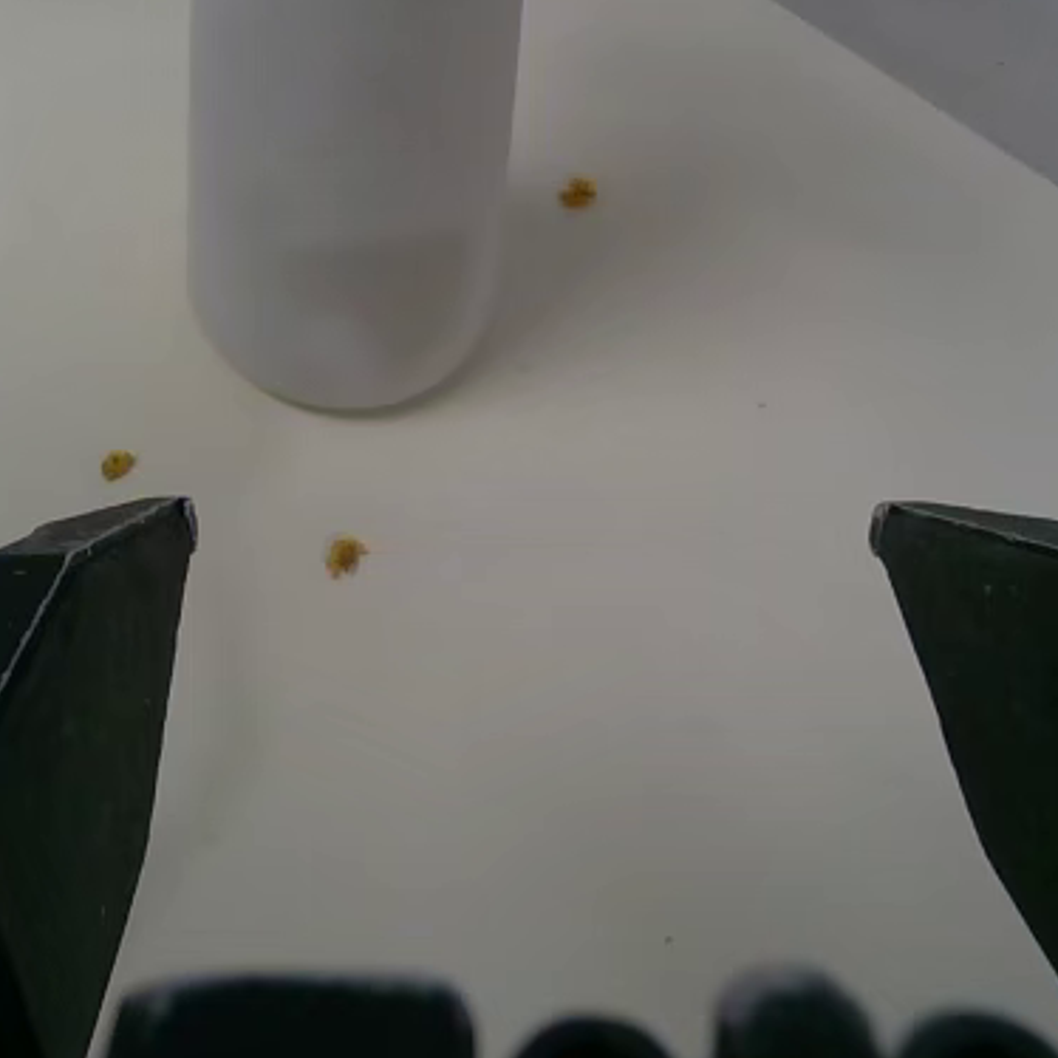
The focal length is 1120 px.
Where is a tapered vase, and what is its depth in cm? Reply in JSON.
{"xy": [357, 80], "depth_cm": 21.5}
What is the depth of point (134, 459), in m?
0.261
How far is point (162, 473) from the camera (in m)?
0.261
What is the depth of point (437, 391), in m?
0.284
